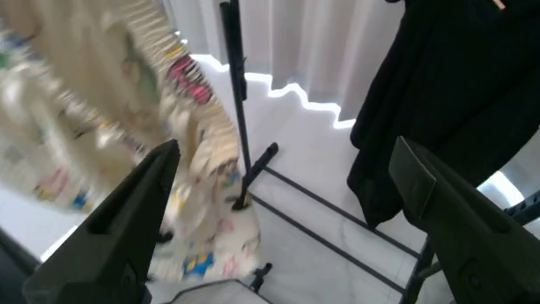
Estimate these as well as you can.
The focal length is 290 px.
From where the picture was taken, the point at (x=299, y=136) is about 1340 millimeters away.
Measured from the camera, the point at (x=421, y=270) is 935 millimeters away.
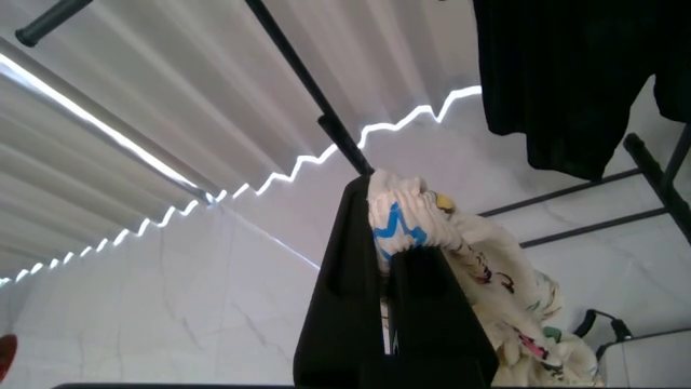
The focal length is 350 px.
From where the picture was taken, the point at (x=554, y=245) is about 1103 millimeters away.
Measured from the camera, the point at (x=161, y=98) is 1325 millimeters away.
